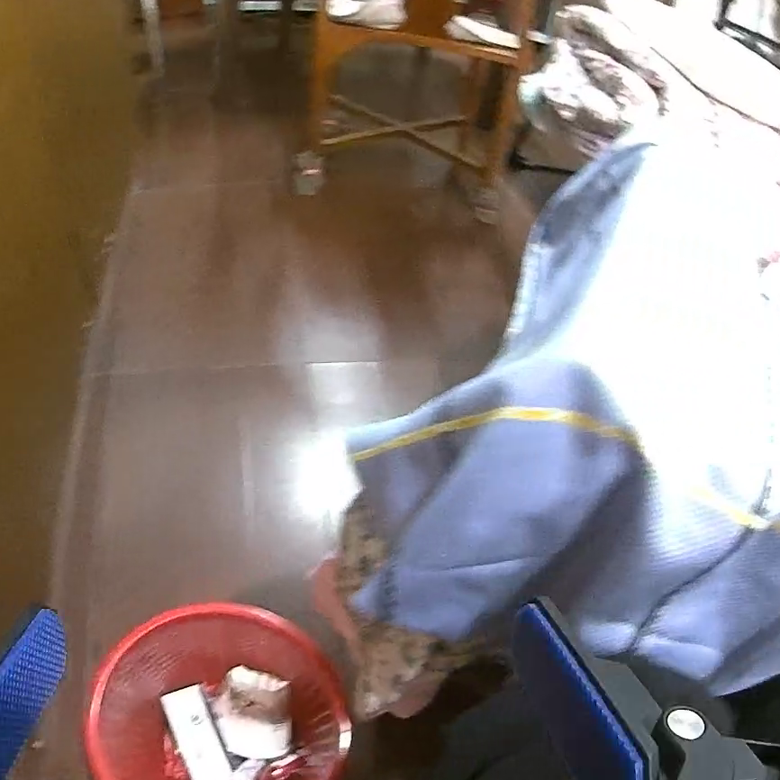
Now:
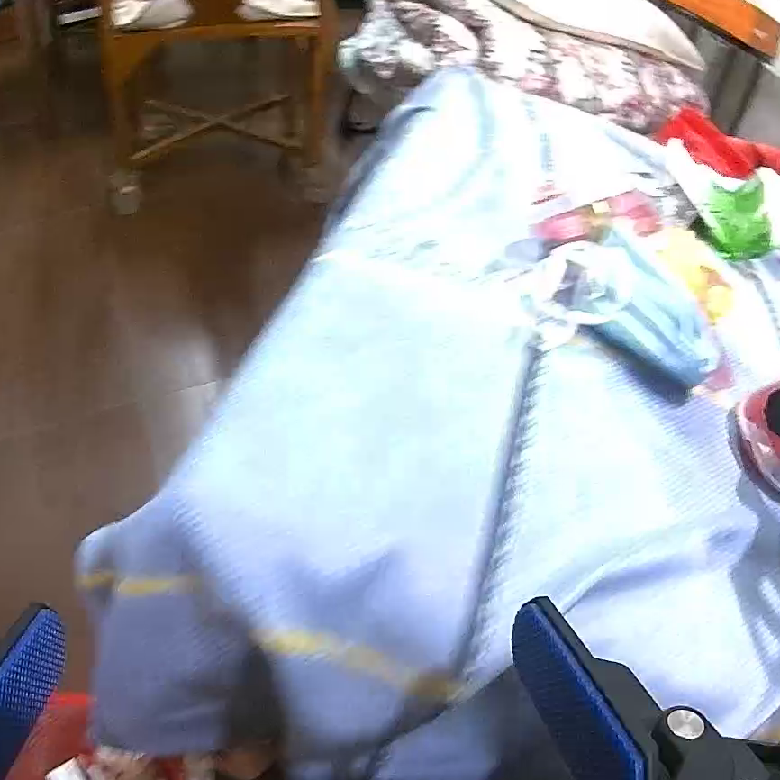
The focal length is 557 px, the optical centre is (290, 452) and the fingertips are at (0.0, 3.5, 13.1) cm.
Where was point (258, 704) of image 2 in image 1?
[580, 545]
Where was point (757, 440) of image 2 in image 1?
out of view
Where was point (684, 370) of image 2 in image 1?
out of view
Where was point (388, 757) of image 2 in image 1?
[658, 622]
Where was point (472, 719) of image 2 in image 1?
[733, 585]
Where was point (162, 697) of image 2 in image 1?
[492, 537]
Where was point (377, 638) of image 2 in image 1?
[713, 477]
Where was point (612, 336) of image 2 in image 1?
out of view
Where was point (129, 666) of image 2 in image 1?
[473, 503]
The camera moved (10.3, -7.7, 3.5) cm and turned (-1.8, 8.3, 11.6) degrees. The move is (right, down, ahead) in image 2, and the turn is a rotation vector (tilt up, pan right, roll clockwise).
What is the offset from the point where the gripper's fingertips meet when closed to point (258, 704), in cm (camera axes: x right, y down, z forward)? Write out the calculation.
In image 1: (580, 545)
Lens distortion: too large to triangulate
Depth by eye: about 17.7 cm
Right of the camera: about -1.1 cm
Down from the camera: about 8.7 cm
From the fingertips = (right, down, depth) - fingertips = (-1.1, 8.7, 17.7) - (0.0, 3.5, 13.1) = (-1.1, 5.2, 4.6) cm
If I closed now, would that point be between the fingertips? no
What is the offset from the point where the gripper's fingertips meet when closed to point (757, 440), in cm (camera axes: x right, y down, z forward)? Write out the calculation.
In image 1: out of view, so can't triangulate
Depth by eye: about 16.8 cm
Right of the camera: about 19.1 cm
Down from the camera: about -0.5 cm
From the fingertips = (right, down, depth) - fingertips = (19.1, -0.5, 16.8) - (0.0, 3.5, 13.1) = (19.1, -4.0, 3.7) cm
If I closed now, would that point be between the fingertips? no
